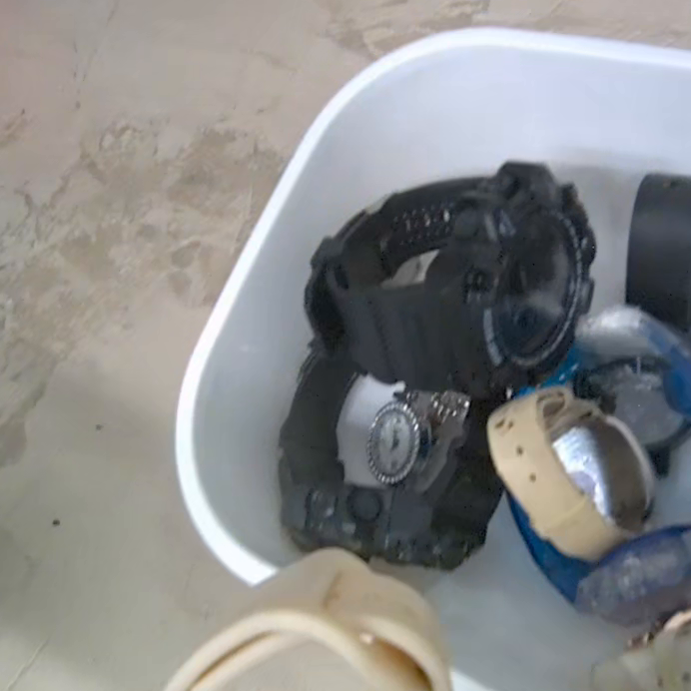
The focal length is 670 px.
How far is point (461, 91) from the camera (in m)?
0.221
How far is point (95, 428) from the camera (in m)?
0.283
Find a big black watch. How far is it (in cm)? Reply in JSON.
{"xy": [449, 290], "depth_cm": 16.1}
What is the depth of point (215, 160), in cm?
31.7
